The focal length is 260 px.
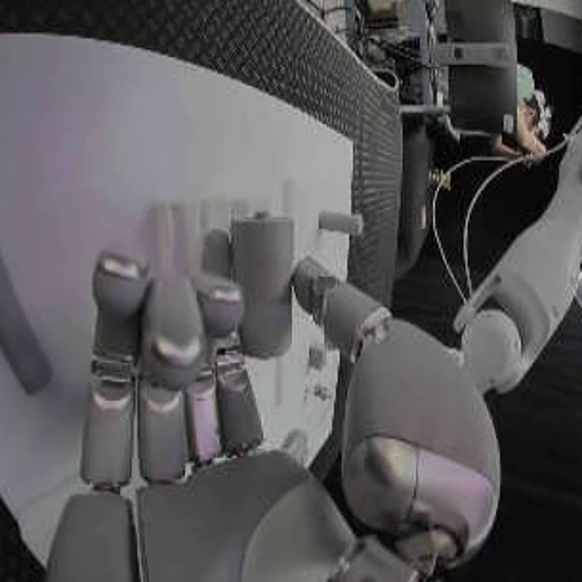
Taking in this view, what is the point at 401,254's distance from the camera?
131.1 centimetres

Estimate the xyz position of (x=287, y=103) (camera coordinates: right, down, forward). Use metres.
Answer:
(-0.001, -0.128, 0.199)

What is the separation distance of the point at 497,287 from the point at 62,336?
459 mm

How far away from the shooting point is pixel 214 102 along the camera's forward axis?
0.141m

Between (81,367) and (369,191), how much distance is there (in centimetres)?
42.0

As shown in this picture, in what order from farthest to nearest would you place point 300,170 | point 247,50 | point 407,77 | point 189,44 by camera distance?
point 407,77 > point 300,170 > point 247,50 > point 189,44

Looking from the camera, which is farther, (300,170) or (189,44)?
(300,170)

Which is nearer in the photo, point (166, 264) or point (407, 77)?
point (166, 264)

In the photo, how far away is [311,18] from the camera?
215 mm

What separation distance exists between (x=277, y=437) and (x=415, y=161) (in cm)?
131.7

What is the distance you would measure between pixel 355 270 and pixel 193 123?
311 millimetres

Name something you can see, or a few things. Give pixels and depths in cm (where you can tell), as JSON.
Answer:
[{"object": "short grey cylinder", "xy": [262, 283], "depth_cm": 13.5}, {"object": "loose dark grey bar", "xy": [4, 315]}]

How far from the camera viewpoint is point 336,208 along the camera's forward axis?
0.983ft

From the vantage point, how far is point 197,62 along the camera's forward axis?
0.125m

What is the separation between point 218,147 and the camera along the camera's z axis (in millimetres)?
150

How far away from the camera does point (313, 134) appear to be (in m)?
0.239

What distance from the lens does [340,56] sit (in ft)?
0.903

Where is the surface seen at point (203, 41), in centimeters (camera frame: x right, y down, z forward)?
(-5.1, -12.5, 12.5)
